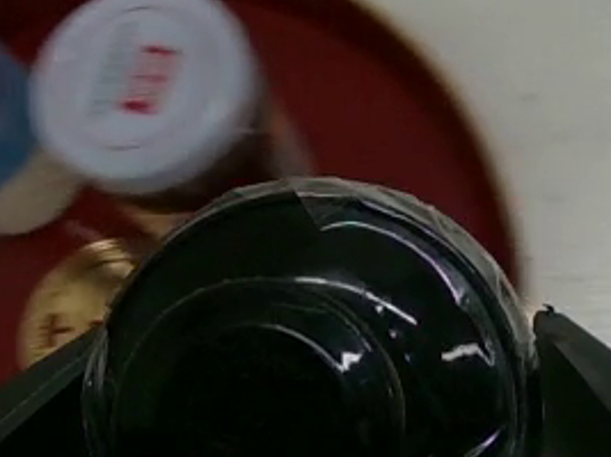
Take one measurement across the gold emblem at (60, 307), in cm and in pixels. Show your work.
Actual size ≈ 5.2 cm
Endpoints: (18, 342), (129, 253)
Size in pixels = √((129 − 18)² + (342 − 253)²) = 142 px
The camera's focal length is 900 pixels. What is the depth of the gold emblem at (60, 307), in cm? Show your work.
Depth = focal length × actual size ÷ size in pixels = 900 × 5.2 ÷ 142 = 33.0 cm
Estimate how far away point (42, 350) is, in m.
0.330
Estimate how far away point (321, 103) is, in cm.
34.3
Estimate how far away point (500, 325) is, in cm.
11.0
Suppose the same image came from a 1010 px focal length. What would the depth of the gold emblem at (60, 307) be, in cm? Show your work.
Depth = focal length × actual size ÷ size in pixels = 1010 × 5.2 ÷ 142 = 37.0 cm
